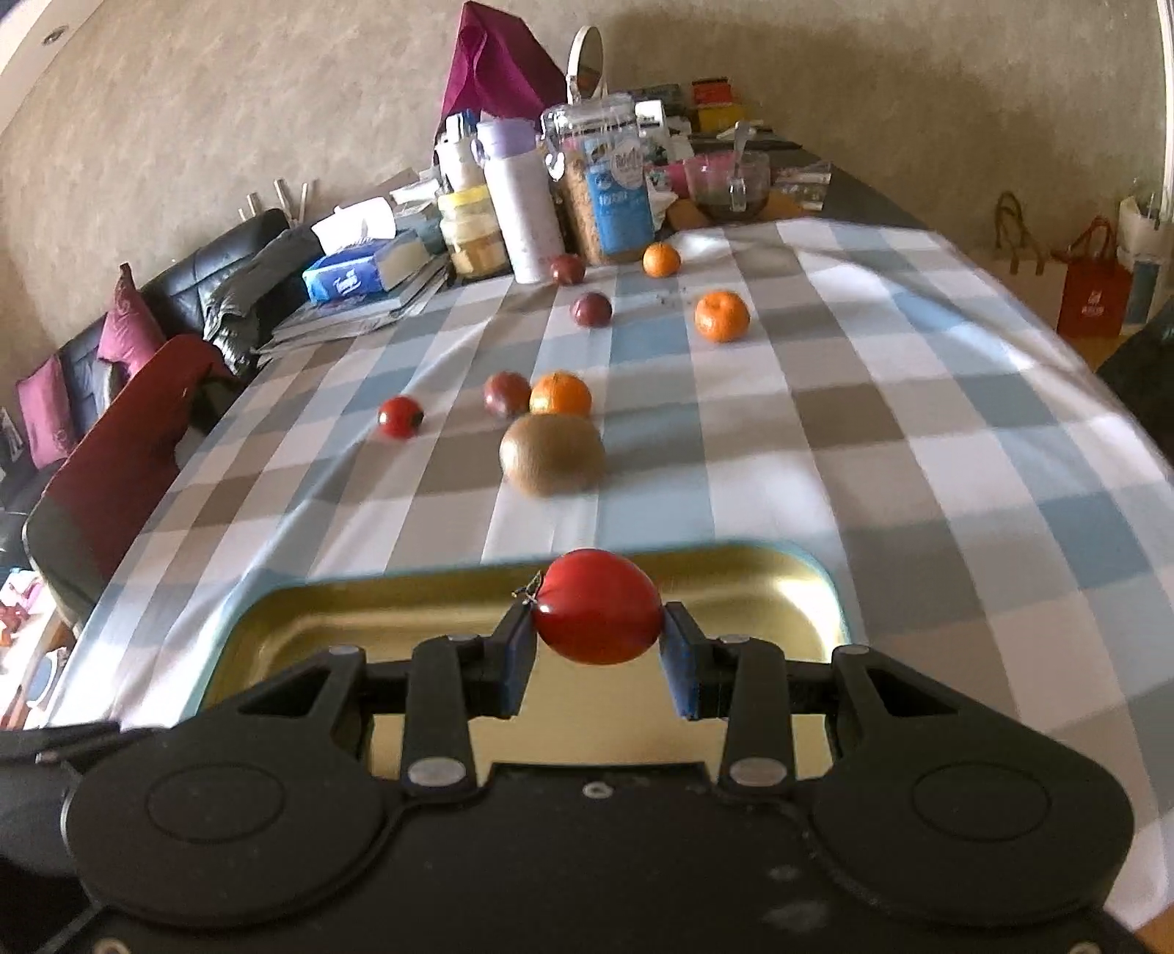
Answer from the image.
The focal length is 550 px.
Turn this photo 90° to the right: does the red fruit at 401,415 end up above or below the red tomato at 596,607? above
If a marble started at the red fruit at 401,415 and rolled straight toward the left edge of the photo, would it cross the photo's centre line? no
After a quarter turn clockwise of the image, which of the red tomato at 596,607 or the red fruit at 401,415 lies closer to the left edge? the red tomato
